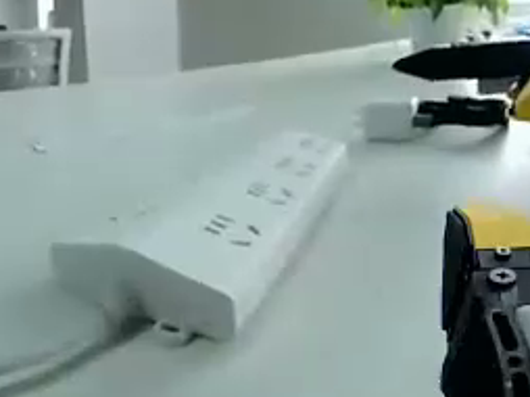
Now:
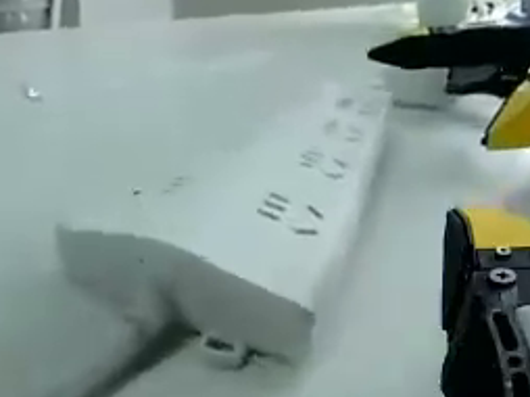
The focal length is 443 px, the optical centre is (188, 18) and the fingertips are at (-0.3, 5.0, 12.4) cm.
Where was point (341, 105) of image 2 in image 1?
[302, 144]
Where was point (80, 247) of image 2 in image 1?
[68, 258]
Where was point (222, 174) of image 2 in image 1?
[183, 201]
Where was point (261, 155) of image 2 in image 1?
[218, 186]
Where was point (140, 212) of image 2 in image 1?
[116, 231]
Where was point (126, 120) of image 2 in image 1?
[120, 166]
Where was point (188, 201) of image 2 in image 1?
[152, 222]
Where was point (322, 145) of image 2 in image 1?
[271, 178]
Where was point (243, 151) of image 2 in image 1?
[203, 183]
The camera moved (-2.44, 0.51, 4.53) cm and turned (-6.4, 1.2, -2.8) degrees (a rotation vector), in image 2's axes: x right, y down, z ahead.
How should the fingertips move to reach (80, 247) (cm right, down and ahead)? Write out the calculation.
Match in image 1: (68, 258)
Lens distortion: too large to triangulate
Depth ~ 13.2 cm
Right of the camera ~ -3.6 cm
Down from the camera ~ 7.7 cm
From the fingertips = (right, down, depth) - fingertips = (-3.6, 7.7, 13.2) - (-0.3, 5.0, 12.4) = (-3.3, 2.7, 0.8) cm
Between the fingers? no
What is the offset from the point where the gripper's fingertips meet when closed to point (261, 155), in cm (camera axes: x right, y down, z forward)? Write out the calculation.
Match in image 1: (218, 186)
Lens distortion: small
Corrected for the turn = (218, 186) rotated by (6.4, -1.2, 2.8) degrees = (201, 132)
Disparity in x = 201 - 261 = -60 px
Pixels from centre = 201 - 188 = 13 px
Depth = (focal length * move right - pixels from centre * move ahead) / disparity = (443 * (-2.44) - 13 * 4.53) / (-60) = (-1080.92 - 58.89) / (-60) = -1139.81 / (-60) = 19.0 cm
Right of the camera ~ 3.3 cm
Down from the camera ~ 6.1 cm
From the fingertips = (right, down, depth) - fingertips = (3.3, 6.1, 19.0) - (-0.3, 5.0, 12.4) = (3.6, 1.1, 6.6) cm
Between the fingers? no
